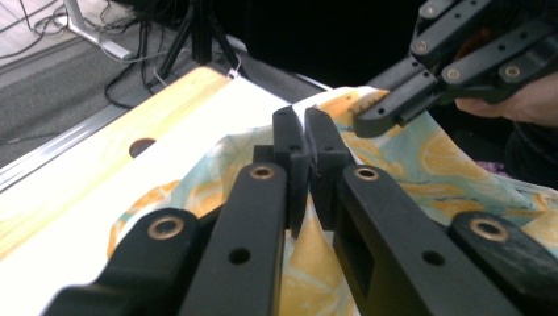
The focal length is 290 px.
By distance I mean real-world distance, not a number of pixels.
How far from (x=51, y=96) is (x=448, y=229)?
156.3 cm

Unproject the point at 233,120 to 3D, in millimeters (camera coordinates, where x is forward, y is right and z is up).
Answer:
(524, -81, 68)

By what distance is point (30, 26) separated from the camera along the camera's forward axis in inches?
58.90

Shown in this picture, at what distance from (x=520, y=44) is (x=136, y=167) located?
437 millimetres

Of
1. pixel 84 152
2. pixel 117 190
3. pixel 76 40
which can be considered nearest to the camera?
pixel 117 190

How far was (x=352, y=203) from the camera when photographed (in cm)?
7.2

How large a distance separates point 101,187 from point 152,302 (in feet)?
1.345

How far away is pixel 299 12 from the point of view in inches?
46.25

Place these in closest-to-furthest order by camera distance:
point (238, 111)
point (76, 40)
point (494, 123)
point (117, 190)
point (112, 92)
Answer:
point (117, 190), point (238, 111), point (494, 123), point (112, 92), point (76, 40)

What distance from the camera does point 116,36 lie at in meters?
1.556

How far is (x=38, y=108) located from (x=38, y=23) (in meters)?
0.702

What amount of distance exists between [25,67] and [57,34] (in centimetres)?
31.5

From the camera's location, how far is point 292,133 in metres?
0.099

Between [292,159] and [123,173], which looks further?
[123,173]

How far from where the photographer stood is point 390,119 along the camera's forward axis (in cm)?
15.1

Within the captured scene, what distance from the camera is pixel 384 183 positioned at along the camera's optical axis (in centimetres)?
7.5

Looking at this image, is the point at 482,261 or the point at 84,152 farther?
the point at 84,152

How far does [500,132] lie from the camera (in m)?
0.951

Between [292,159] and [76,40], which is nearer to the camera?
[292,159]

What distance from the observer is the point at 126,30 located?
1.609 meters

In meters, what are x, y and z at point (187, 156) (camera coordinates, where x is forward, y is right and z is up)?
(0.453, -0.143, 0.002)

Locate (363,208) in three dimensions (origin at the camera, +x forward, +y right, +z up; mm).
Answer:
(66, 20, -12)

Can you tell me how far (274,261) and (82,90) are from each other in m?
1.549
